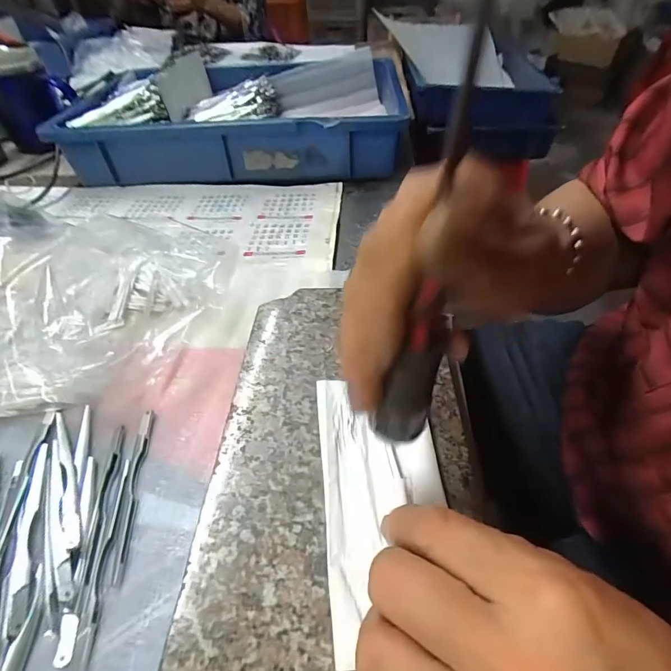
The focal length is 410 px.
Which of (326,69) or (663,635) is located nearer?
(663,635)

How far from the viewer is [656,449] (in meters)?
0.24

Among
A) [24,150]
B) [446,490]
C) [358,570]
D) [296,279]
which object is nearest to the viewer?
[358,570]

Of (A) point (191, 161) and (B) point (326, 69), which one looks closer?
(A) point (191, 161)

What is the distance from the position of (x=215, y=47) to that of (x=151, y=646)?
133.4cm

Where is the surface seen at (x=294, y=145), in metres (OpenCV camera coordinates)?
(-0.049, -0.225, 0.482)

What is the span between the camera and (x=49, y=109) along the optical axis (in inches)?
24.24

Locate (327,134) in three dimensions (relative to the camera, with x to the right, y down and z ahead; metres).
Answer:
(-0.009, -0.229, 0.465)

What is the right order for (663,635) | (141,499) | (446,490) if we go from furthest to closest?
(141,499)
(446,490)
(663,635)

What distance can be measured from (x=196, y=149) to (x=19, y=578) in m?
0.44

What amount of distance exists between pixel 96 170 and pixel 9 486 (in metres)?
0.42

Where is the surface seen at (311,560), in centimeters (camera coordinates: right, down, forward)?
(-1.0, 9.9, 17.8)

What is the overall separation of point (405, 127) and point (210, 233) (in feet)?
0.81

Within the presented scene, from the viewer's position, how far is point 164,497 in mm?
231

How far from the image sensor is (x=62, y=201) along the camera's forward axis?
51.0 centimetres

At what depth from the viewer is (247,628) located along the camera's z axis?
6.38 inches

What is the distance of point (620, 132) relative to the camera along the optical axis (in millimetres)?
264

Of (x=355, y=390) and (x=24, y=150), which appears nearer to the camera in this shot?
(x=355, y=390)

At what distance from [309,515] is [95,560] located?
113 mm

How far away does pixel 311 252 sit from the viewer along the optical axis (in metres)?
0.40

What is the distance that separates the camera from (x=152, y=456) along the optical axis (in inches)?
9.84

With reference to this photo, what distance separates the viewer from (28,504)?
22.6 cm

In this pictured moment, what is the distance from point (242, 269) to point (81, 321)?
0.510 ft
